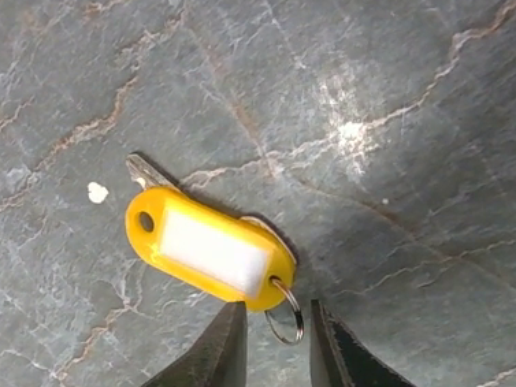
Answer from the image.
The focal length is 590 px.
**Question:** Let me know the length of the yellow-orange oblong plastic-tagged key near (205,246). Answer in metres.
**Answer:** roughly 0.049m

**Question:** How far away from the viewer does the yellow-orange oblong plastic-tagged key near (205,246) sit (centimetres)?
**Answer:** roughly 15.1cm

